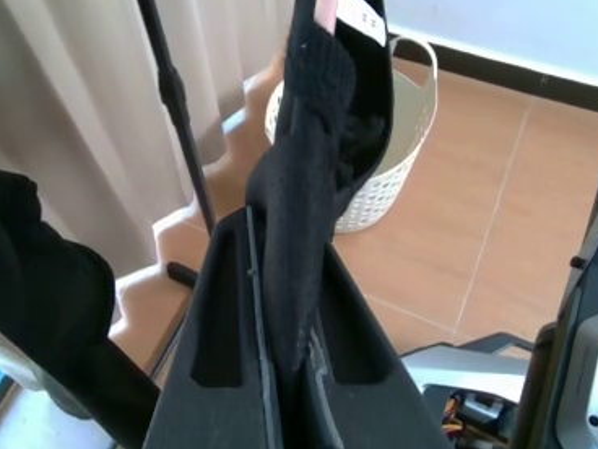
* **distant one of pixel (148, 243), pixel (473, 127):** Pixel (473, 127)
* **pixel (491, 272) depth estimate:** 1.50 meters
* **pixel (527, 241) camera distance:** 1.54 meters
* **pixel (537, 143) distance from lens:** 1.71 meters
